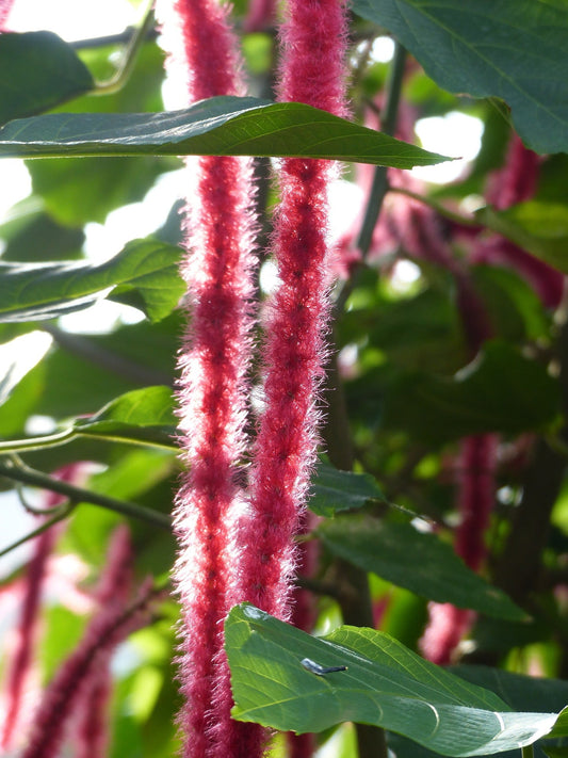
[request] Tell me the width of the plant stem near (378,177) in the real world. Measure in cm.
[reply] approx. 0.8 cm
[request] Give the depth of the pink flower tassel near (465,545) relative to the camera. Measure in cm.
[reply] approx. 79.5 cm
